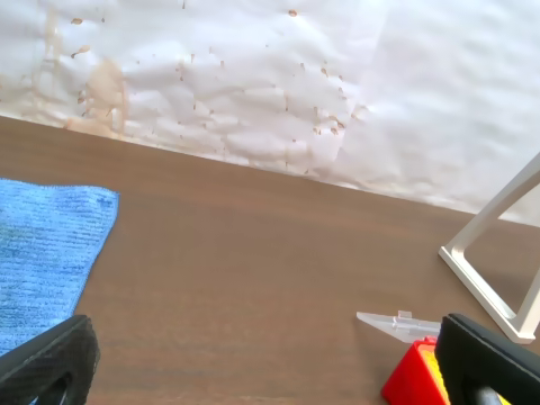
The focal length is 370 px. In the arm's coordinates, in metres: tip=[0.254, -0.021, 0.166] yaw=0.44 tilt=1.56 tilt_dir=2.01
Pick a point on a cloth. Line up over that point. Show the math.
Cloth: pixel (7, 236)
Where the gripper would land: below the picture
Error right in the picture: about -0.204 m
Error up in the picture: about 0.198 m
Picture right, in the arm's axes = (cos(yaw), sin(yaw)) = (cos(0.44), sin(0.44)) = (0.905, 0.426)
Picture up, in the arm's axes = (-sin(yaw), cos(yaw)) = (-0.426, 0.905)
Move = error right * picture right + error up * picture up = -0.204 * (0.905, 0.426) + 0.198 * (-0.426, 0.905) = (-0.269, 0.092) m
Target = tip + move = (0.254, -0.021) + (-0.269, 0.092) = (-0.015, 0.071) m
Distance to move = sqrt((-0.269)^2 + 0.092^2) = 0.284 m
Lined up before moving (within 0.02 m)? 0.284 >= 0.02, so no
